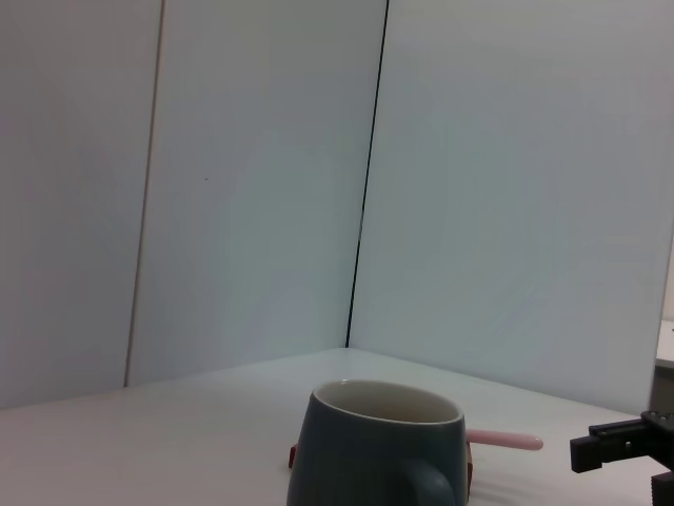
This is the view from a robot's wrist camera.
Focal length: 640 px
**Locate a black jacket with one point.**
I can't find the black jacket in this picture.

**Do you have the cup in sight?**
yep

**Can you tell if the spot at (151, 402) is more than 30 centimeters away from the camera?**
yep

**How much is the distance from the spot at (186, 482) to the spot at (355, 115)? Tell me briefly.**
Somewhere around 59.9 centimeters.

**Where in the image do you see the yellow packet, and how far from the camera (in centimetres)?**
I don't see a yellow packet.

